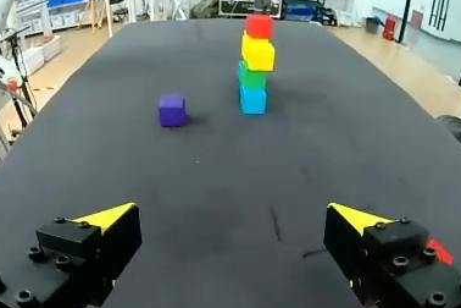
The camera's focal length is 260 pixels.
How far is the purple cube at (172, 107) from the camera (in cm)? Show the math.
Physical size ≈ 4.2 cm
Endpoints: (172, 93), (172, 126)
Size in the image = 126 − 93 = 33 px
Depth = focal length × physical size / size in the image = 260 × 4.2 / 33 = 33.1 cm
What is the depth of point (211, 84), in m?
0.42
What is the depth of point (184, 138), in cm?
29.9
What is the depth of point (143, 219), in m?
0.20
